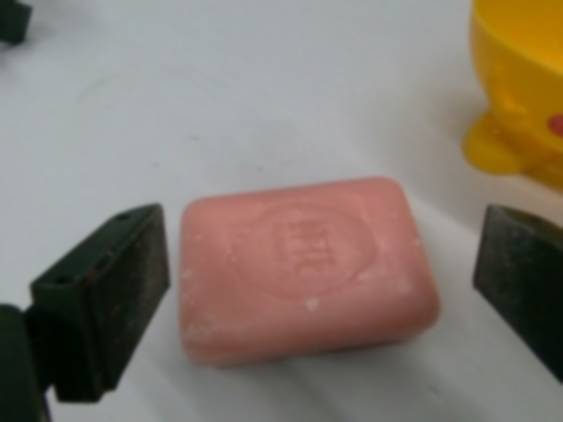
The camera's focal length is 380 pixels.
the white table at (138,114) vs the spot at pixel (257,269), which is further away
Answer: white table at (138,114)
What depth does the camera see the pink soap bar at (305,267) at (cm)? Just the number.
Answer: 11.4
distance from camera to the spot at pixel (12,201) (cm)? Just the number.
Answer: 16.8
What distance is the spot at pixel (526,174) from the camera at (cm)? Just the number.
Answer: 16.2
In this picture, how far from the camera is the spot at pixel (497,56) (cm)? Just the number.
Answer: 12.7
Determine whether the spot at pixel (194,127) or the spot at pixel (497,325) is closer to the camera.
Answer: spot at pixel (497,325)
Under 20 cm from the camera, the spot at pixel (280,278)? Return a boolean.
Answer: true
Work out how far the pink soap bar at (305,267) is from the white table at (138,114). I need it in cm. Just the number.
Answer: 12.9
